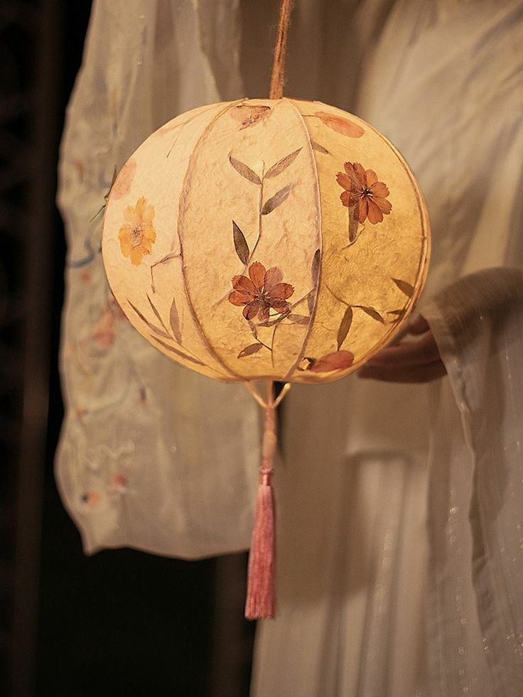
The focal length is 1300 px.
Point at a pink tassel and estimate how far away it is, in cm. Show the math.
Pixel: (262, 534)
Edge pixels: (258, 617), (271, 404)
Apparent span = √((271 - 258)² + (617 - 404)²) = 213 px
True span ≈ 19.7 cm
Distance = focal length × true span / apparent span = 1300 × 19.7 / 213 = 120.2 cm
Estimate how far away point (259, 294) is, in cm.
105.3
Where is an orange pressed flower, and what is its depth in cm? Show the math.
Pixel: (137, 231)
Edge pixels: (133, 263), (142, 196)
Apparent span = √((142 - 133)² + (263 - 196)²) = 68 px
True span ≈ 5.7 cm
Distance = focal length × true span / apparent span = 1300 × 5.7 / 68 = 109.0 cm
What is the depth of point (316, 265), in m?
1.039
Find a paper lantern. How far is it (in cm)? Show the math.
Pixel: (268, 251)
Edge pixels: (268, 614), (286, 0)
Apparent span = √((286 - 268)² + (614 - 0)²) = 614 px
True span ≈ 50.6 cm
Distance = focal length × true span / apparent span = 1300 × 50.6 / 614 = 107.1 cm
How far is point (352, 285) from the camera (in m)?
1.059
